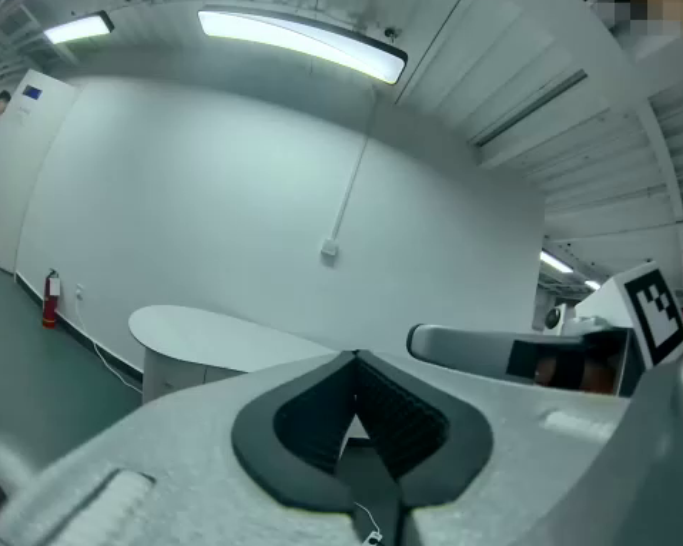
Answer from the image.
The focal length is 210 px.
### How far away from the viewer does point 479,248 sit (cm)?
151.2cm.

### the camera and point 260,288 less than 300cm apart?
Yes.

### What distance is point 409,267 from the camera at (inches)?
55.8in.

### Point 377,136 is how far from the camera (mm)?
1333mm.

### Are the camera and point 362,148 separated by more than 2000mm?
No.

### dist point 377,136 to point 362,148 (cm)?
16.3cm.

